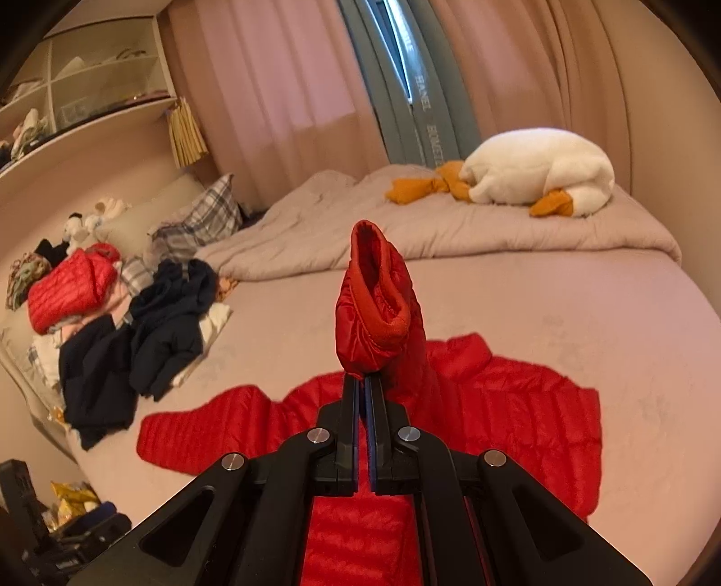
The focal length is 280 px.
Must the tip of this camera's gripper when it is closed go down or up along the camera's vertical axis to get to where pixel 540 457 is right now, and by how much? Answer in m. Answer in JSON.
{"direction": "down", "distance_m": 0.119}

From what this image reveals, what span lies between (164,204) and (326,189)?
88.1 cm

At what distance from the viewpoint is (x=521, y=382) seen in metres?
0.31

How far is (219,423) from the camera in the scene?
14.07 inches

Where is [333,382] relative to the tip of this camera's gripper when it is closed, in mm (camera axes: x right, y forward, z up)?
(-43, 286, -73)

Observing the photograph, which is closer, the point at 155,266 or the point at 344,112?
the point at 155,266

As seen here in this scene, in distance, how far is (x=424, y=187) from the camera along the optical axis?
89.0 centimetres

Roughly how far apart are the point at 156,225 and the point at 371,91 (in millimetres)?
1064

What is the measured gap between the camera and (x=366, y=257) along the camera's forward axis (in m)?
0.13

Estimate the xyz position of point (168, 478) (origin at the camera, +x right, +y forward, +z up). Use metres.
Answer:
(-0.358, 0.357, -0.312)

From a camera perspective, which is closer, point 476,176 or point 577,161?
point 577,161

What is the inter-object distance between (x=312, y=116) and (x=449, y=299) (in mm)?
1216

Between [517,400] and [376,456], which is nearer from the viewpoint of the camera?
[376,456]

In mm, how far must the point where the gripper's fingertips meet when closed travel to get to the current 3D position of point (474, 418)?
231

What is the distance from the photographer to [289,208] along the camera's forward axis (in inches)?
46.63

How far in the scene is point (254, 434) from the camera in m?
0.34

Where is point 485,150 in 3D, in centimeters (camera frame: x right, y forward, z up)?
(35.8, 64.8, 46.0)

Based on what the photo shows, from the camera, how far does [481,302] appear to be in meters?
0.51

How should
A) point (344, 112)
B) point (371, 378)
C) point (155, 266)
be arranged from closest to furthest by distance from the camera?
1. point (371, 378)
2. point (155, 266)
3. point (344, 112)

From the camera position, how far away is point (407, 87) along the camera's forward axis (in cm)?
95.6

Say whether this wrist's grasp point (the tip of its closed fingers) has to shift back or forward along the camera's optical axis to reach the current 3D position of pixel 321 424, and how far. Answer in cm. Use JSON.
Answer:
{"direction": "back", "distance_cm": 4.0}

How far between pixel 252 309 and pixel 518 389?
678mm

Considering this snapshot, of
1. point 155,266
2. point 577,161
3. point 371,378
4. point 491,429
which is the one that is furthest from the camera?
point 155,266

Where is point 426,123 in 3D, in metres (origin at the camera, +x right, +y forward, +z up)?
(0.305, 1.050, 0.863)

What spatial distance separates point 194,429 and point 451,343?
463 millimetres

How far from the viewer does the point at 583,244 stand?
50.4 cm

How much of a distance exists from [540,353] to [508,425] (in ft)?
0.54
